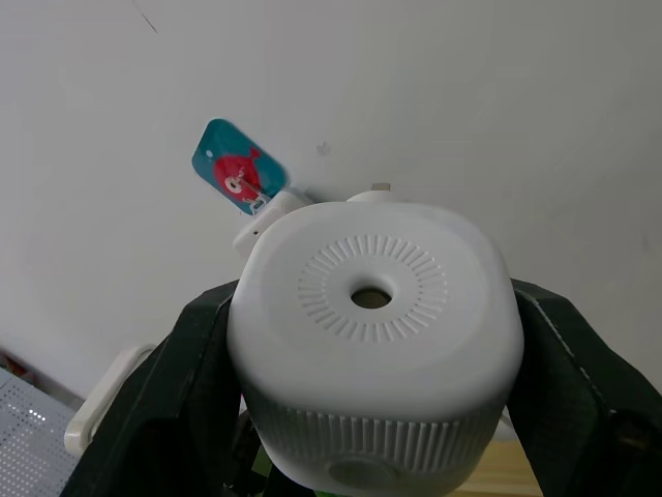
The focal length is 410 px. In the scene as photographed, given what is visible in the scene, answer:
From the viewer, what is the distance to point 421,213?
97 mm

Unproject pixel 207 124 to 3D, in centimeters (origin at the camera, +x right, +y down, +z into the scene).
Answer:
(-10.5, -10.1, 33.7)

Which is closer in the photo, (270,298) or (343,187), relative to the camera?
(270,298)

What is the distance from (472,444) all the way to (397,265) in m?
0.036

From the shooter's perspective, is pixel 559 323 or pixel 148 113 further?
pixel 148 113

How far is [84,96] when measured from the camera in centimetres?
37.2

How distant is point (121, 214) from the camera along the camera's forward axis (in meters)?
0.488

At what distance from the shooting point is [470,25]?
22.0 centimetres

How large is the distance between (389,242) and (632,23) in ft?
0.644

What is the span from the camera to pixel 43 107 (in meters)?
0.405

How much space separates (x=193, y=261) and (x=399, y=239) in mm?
441

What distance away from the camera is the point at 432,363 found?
68 mm

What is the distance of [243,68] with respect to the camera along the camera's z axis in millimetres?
291

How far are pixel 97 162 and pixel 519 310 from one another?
1.531ft

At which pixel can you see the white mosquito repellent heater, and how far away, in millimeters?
(371, 332), 74 millimeters

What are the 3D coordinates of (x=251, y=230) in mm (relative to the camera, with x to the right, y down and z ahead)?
(-70, -13, 350)

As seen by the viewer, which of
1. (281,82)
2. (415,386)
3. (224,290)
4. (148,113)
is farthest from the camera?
(148,113)

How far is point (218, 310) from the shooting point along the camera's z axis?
78 mm
